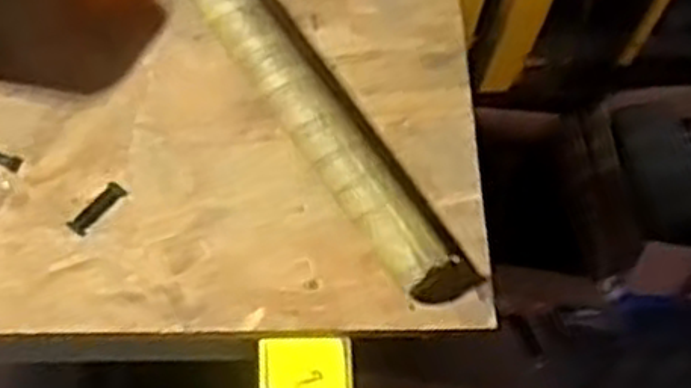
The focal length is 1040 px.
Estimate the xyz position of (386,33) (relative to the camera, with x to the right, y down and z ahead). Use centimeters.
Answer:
(2.2, -8.6, 56.6)

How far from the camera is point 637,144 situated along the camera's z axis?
54.11 inches

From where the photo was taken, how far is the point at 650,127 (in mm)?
1372

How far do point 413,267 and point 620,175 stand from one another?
94.0 centimetres

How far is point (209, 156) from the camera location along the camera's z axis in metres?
0.529

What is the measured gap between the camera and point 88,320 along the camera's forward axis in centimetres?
48.5

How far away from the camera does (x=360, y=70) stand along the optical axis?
0.553 meters

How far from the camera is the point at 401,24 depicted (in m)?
0.570

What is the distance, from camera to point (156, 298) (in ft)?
1.614

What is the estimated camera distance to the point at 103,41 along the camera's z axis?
1.804ft

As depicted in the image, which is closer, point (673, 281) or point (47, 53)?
point (47, 53)

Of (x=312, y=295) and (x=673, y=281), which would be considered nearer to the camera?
(x=312, y=295)

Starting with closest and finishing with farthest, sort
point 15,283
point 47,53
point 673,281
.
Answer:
1. point 15,283
2. point 47,53
3. point 673,281

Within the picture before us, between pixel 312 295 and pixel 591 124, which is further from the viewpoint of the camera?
pixel 591 124

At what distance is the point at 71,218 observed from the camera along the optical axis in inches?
19.80

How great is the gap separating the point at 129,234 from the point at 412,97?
16.2cm

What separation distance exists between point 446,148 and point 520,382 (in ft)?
3.201

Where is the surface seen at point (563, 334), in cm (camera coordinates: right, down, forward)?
(30.0, 19.5, 146.5)

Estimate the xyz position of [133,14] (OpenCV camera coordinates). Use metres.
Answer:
(-0.114, -0.097, 0.559)

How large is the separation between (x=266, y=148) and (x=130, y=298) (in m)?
0.104

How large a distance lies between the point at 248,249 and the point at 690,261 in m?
0.927

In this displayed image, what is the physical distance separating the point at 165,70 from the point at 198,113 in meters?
0.032

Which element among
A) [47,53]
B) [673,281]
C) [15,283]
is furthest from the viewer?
[673,281]
